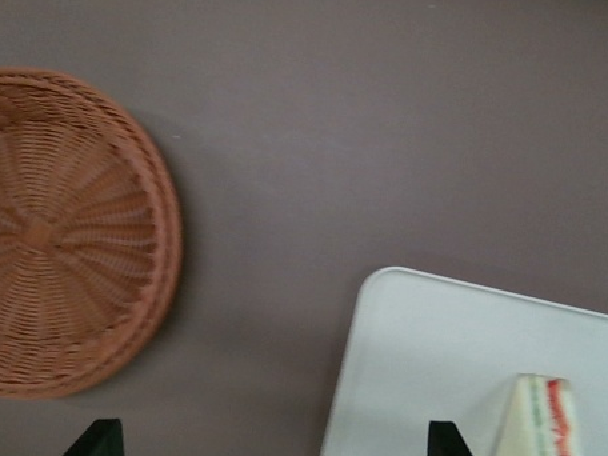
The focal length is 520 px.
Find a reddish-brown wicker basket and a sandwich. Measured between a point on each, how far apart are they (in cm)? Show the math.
Reddish-brown wicker basket: at (23, 230), depth ≈ 49.2 cm
Sandwich: at (544, 447), depth ≈ 45.4 cm
Difference across the image ≈ 52.0 cm
Depth difference = 49.2 − 45.4 = 3.8 cm
Total distance = √(difference across the image² + depth difference²) = √(52.0² + 3.8²) = 52.1 cm
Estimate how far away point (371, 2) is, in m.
0.486
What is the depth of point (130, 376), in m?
0.512
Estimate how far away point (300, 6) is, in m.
0.488
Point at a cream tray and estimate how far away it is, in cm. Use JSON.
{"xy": [422, 376], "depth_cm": 50.5}
